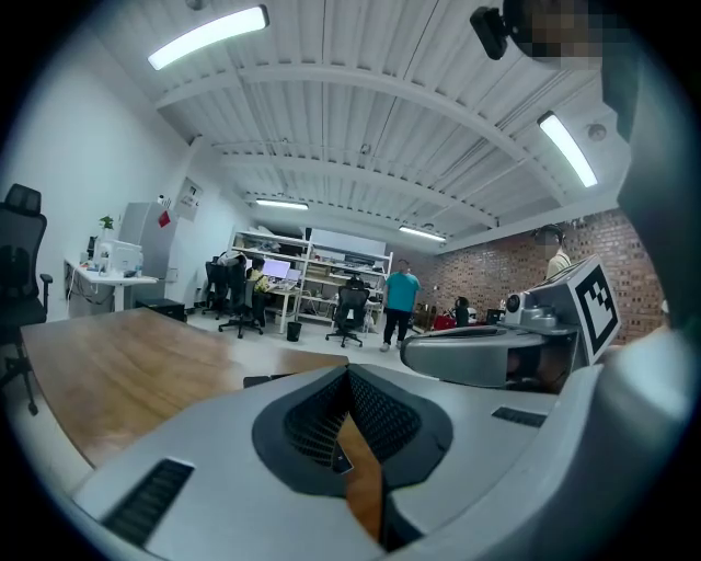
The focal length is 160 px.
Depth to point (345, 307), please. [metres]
approx. 2.63m
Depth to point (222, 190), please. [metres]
approx. 2.55m
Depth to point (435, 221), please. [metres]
approx. 3.54m
